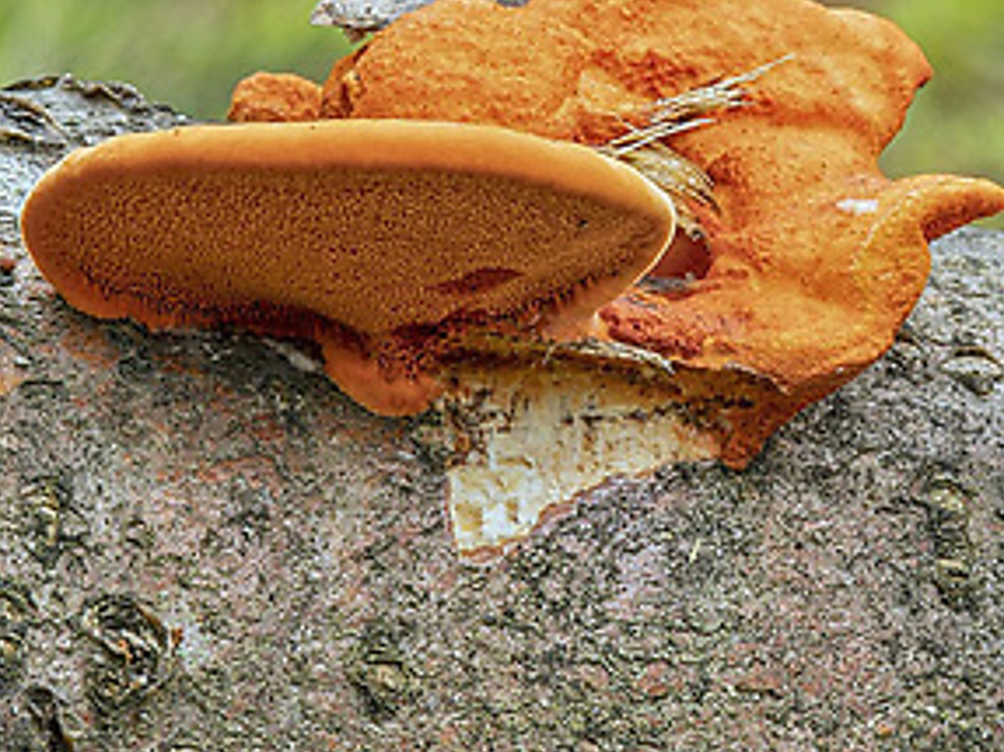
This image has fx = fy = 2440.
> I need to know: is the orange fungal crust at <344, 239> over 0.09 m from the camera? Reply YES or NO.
YES.
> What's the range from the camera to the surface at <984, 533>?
Roughly 23.9 cm.
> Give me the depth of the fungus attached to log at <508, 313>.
Roughly 22.8 cm.
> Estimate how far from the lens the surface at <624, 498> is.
Roughly 23.4 cm.
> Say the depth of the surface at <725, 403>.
Roughly 23.6 cm.
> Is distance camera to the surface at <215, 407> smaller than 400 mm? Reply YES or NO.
YES.
